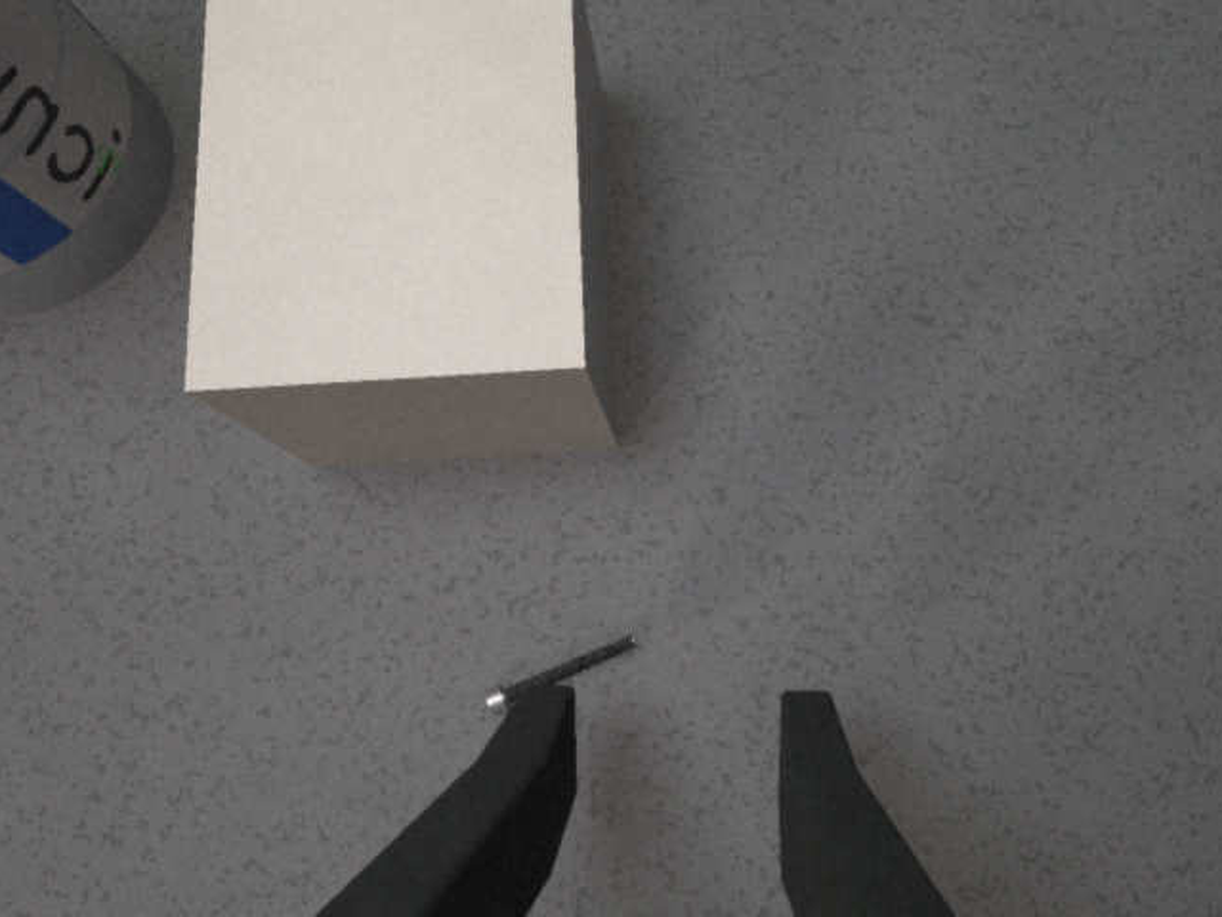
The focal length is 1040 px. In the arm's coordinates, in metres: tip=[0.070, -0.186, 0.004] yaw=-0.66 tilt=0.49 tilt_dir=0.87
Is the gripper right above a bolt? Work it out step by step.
Bolt: pixel (556, 675)
Where the gripper would land: (684, 739)
Gap right in the image ≈ -0.022 m
Gap up in the image ≈ 0.010 m
Image right, in the arm's axes = (cos(yaw), sin(yaw)) = (cos(-0.66), sin(-0.66)) = (0.790, -0.613)
Image up, in the arm's axes = (-sin(yaw), cos(yaw)) = (0.613, 0.790)
Move = gap right · image right + gap up · image up = -0.022 · (0.790, -0.613) + 0.010 · (0.613, 0.790) = (-0.011, 0.021) m
Goal = tip + move = (0.070, -0.186) + (-0.011, 0.021) = (0.059, -0.165) m
Distance to move = √((-0.011)² + 0.021²) = 0.024 m
Lined up (within 0.02 m)? 0.024 ≥ 0.02, so no
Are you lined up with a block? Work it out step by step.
Block: pixel (403, 230)
Where the gripper would land: (684, 739)
Gap right in the image ≈ -0.040 m
Gap up in the image ≈ 0.070 m
Image right, in the arm's axes = (cos(yaw), sin(yaw)) = (cos(-0.66), sin(-0.66)) = (0.790, -0.613)
Image up, in the arm's axes = (-sin(yaw), cos(yaw)) = (0.613, 0.790)
Move = gap right · image right + gap up · image up = -0.040 · (0.790, -0.613) + 0.070 · (0.613, 0.790) = (0.011, 0.080) m
Goal = tip + move = (0.070, -0.186) + (0.011, 0.080) = (0.081, -0.106) m
Distance to move = √(0.011² + 0.080²) = 0.081 m
Lined up (within 0.02 m)? 0.081 ≥ 0.02, so no
